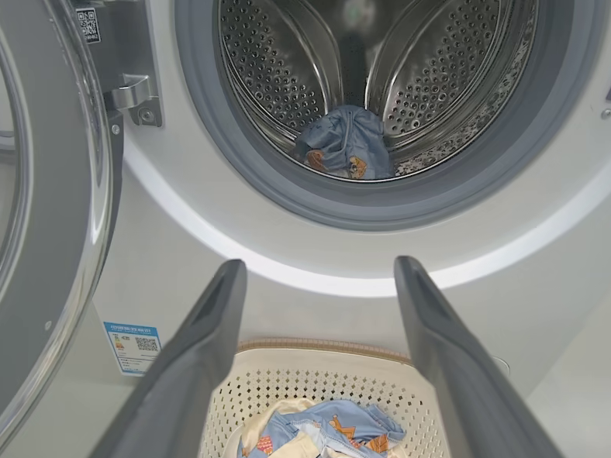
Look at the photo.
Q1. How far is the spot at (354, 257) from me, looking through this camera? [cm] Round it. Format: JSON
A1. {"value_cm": 41}

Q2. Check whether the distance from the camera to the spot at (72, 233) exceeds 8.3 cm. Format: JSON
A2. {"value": true}

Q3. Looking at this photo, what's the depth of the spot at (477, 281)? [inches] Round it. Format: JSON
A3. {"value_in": 16}

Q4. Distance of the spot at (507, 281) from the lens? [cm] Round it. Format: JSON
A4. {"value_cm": 40}

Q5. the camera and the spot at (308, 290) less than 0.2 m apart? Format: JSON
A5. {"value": false}

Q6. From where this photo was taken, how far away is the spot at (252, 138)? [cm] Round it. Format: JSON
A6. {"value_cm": 34}

